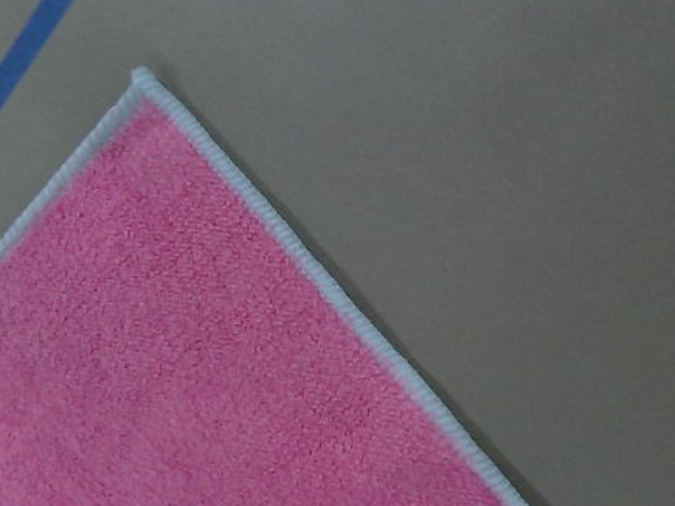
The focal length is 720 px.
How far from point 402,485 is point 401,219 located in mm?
76

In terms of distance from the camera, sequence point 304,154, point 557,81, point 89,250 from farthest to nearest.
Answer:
point 89,250, point 304,154, point 557,81

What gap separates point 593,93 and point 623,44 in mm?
14

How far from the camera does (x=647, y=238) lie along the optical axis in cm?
18.2

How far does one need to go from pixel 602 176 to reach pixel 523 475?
0.085 metres

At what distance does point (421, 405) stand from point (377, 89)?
0.293 feet

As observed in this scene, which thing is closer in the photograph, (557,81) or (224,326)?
(557,81)

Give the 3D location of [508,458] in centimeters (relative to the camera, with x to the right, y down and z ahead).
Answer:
(4.8, 5.7, 19.7)

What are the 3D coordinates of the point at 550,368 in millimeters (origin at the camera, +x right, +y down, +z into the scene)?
(58, 31, 192)

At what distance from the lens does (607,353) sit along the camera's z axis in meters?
0.187

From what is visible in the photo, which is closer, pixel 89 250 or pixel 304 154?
pixel 304 154

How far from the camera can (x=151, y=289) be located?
0.223 meters

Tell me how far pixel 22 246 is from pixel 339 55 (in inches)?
4.79

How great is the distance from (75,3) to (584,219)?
0.545 feet

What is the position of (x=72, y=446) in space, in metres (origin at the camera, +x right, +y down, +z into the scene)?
(-0.087, 0.064, 0.238)

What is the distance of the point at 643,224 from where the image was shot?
0.597 feet

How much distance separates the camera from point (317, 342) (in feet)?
0.681

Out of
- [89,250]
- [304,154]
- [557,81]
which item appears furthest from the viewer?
[89,250]

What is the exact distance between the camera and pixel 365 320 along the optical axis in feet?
0.668

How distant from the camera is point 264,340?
213 mm

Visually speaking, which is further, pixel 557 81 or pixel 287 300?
pixel 287 300

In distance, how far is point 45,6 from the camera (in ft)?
0.751

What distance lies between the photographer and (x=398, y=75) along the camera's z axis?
0.198 metres
